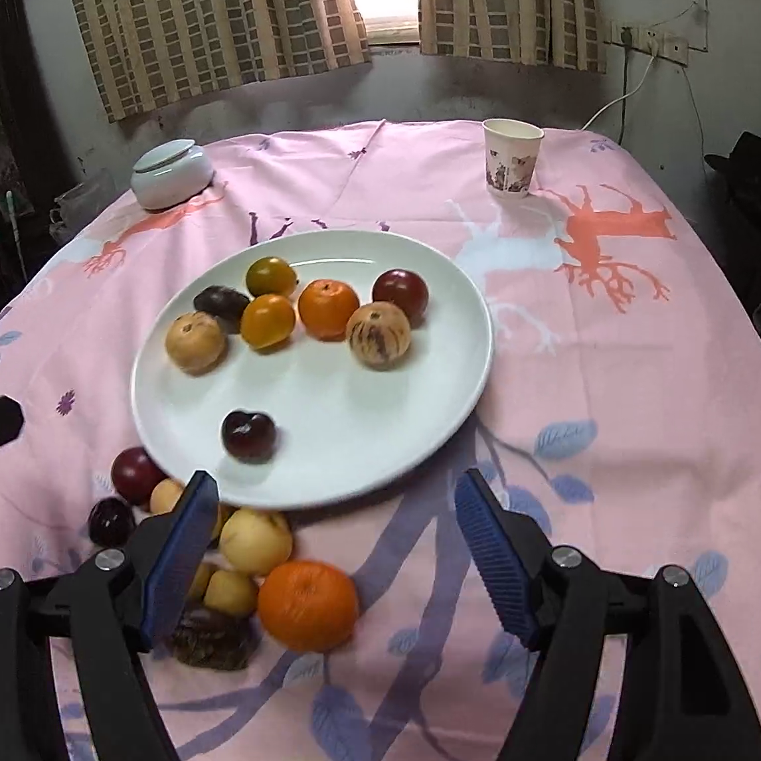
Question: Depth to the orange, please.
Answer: approx. 15.8 cm

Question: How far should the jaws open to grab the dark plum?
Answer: approx. 3.3 cm

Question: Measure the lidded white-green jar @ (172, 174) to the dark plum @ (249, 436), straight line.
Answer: approx. 49.9 cm

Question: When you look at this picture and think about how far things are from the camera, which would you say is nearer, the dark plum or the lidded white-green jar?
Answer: the dark plum

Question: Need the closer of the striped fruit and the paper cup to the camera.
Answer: the striped fruit

